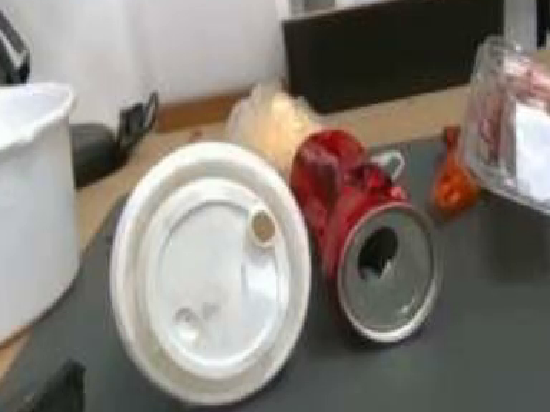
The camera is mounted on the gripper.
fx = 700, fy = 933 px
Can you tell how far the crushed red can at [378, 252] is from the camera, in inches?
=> 13 inches
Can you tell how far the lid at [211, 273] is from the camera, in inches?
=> 12 inches
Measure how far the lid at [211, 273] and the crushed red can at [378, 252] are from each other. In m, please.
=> 0.08 metres
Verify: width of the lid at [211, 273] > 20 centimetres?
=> no
